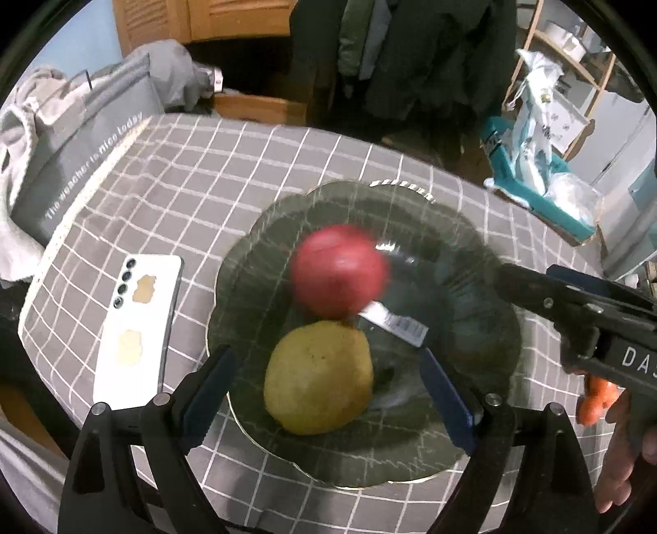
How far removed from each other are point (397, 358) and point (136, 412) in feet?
0.62

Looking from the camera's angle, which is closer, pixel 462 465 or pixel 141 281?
pixel 462 465

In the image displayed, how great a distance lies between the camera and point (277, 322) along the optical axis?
0.659 feet

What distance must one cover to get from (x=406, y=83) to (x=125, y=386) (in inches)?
23.05

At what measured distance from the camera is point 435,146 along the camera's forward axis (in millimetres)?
685

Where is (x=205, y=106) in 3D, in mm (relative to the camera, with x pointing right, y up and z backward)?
(-383, 536, -589)

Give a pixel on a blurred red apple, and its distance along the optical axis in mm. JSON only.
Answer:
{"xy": [338, 270], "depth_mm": 167}

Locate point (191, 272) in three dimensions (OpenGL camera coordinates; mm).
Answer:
(-131, 5, -219)

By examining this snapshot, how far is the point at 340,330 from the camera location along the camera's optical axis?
15.6 cm

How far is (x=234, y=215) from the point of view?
247mm

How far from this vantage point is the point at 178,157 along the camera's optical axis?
262 mm

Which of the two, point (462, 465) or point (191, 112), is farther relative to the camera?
point (191, 112)

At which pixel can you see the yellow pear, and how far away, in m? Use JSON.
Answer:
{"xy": [318, 377], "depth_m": 0.133}

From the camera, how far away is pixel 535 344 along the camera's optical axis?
0.634 ft

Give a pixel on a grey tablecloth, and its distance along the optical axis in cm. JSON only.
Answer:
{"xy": [197, 173], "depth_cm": 25.9}

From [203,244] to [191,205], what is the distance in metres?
0.06

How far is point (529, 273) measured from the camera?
0.09m

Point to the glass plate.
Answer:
(255, 229)

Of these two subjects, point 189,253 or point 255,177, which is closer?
point 189,253

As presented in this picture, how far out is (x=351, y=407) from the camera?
135mm

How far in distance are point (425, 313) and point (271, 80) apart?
32.43 inches
